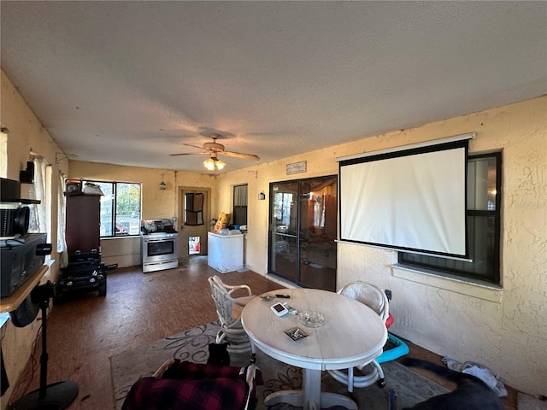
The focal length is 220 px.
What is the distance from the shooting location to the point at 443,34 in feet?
4.01

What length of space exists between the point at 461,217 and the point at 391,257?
0.87 metres

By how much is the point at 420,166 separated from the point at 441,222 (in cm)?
64

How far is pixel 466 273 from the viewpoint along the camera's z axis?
7.79ft

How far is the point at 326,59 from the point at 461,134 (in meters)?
1.77

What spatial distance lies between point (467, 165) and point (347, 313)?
1924 mm

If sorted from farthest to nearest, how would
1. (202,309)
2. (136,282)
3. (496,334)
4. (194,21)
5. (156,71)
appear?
1. (136,282)
2. (202,309)
3. (496,334)
4. (156,71)
5. (194,21)

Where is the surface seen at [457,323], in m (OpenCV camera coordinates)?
(1.87, 1.20, 2.28)

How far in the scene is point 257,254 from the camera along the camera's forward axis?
17.0 feet

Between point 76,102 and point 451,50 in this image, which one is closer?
point 451,50

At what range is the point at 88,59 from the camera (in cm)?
147

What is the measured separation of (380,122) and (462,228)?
54.0 inches

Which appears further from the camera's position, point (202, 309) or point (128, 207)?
point (128, 207)

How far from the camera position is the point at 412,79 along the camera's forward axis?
167 cm

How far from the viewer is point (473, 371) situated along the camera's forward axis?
203cm

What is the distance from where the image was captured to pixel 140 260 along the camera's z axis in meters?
5.79

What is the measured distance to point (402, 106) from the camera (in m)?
2.11

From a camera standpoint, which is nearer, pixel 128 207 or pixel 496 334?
pixel 496 334

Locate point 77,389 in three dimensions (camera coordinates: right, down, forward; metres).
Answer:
(-1.66, 1.56, 1.90)

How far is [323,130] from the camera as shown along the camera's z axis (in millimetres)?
2809

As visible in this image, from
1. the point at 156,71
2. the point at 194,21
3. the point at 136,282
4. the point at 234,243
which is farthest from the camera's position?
the point at 234,243

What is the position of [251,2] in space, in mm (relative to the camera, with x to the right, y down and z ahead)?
(-101, -937, 1038)

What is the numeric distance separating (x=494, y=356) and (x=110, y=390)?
343 centimetres
